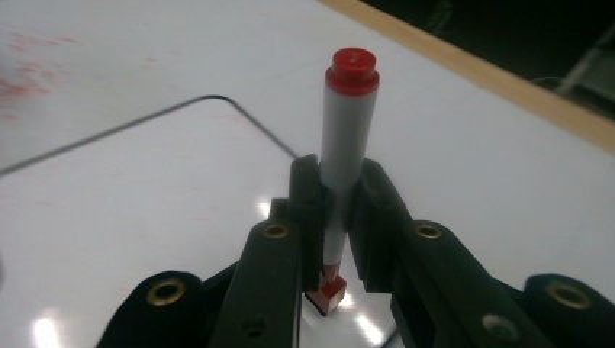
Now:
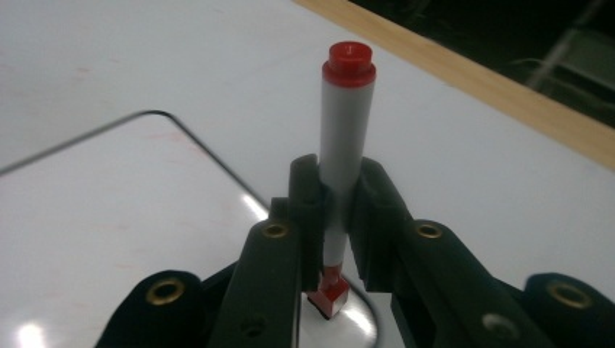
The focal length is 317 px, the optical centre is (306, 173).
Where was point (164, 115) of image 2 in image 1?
[223, 99]
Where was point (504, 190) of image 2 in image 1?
[535, 180]
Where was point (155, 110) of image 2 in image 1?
[214, 95]
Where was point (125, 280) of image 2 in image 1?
[200, 233]
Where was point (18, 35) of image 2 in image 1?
[91, 29]
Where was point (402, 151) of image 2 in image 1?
[438, 142]
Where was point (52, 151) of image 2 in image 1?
[128, 125]
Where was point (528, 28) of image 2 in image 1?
[549, 47]
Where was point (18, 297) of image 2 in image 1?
[112, 240]
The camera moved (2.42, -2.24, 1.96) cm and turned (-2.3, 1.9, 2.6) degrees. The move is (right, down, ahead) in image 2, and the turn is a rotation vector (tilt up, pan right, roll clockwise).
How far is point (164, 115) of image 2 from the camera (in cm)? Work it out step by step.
In image 1: (223, 99)
Lens distortion: small
Without the rotation = (223, 99) rotated by (2.3, -1.9, -2.6) degrees = (207, 89)
Shift in x = 207 - 164 = 43 px
Pixels from centre = 207 - 306 = -99 px
Depth = (focal length · move right - pixels from centre · move ahead) / shift = (317 · 2.42 - (-99) · 1.96) / 43 = (767.14 - (-194.04)) / 43 = 961.18 / 43 = 22.4 cm
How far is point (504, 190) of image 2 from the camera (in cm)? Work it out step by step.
In image 1: (535, 180)
Lens distortion: small
Without the rotation = (535, 180) rotated by (2.3, -1.9, -2.6) degrees = (519, 157)
Shift in y = 157 - 190 = -33 px
Pixels from centre = 157 - 173 = -16 px
Depth = (focal length · move down - pixels from centre · move ahead) / shift = (317 · (-2.24) - (-16) · 1.96) / (-33) = (-710.08 - (-31.36)) / (-33) = -678.72 / (-33) = 20.6 cm
